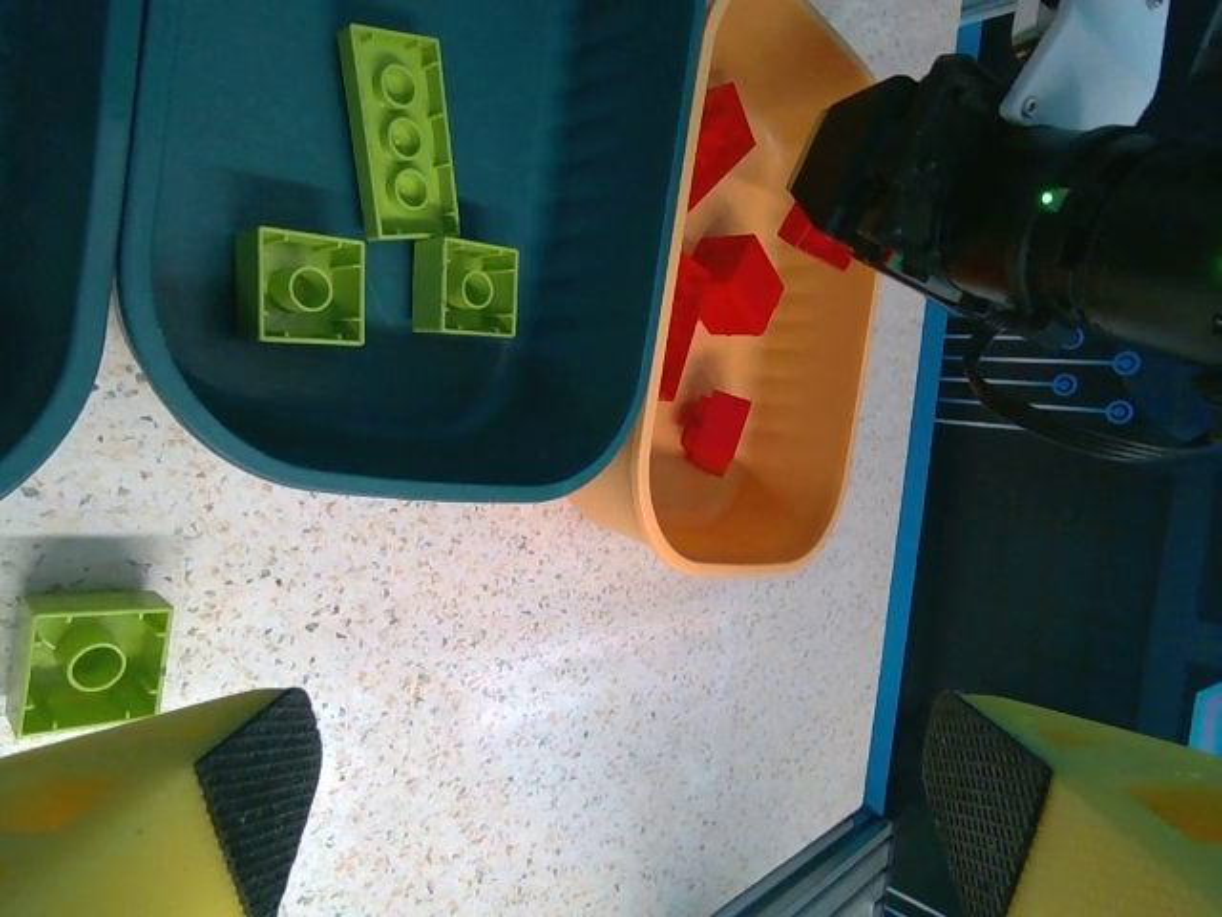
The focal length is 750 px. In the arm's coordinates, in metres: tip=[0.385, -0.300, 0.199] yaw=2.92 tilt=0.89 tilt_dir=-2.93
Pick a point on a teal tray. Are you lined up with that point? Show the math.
Teal tray: at (575, 285)
Spot straight below the gripper: (157, 512)
Gap right in the picture ≈ 0.140 m
Gap up in the picture ≈ 0.071 m
Picture right, in the arm's axes = (cos(yaw), sin(yaw)) = (cos(2.92), sin(2.92)) = (-0.976, 0.220)
Picture up, in the arm's axes = (-sin(yaw), cos(yaw)) = (-0.220, -0.976)
Move = gap right × picture right + gap up × picture up = 0.140 × (-0.976, 0.220) + 0.071 × (-0.220, -0.976) = (-0.152, -0.038) m
Target = tip + move = (0.385, -0.300) + (-0.152, -0.038) = (0.233, -0.338) m
Length of the move = √((-0.152)² + (-0.038)²) = 0.157 m
Lined up (within 0.02 m)? 0.157 ≥ 0.02, so no
